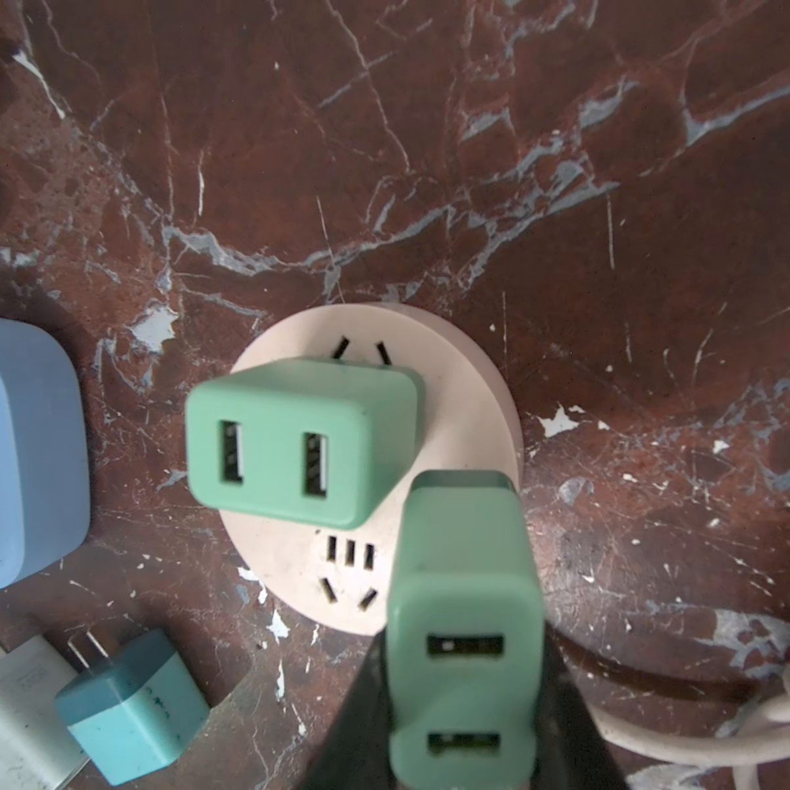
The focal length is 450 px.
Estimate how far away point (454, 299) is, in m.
0.152
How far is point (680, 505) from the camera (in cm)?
15.0
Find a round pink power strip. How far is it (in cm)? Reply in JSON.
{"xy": [457, 410], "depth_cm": 12.8}
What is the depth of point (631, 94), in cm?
13.2
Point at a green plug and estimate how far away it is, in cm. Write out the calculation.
Position in the image: (464, 636)
Edge pixels: (386, 630), (543, 630)
Apparent size = 543 − 386 = 157 px
Physical size ≈ 2.5 cm
Distance = focal length × physical size / apparent size = 450 × 2.5 / 157 = 7.2 cm
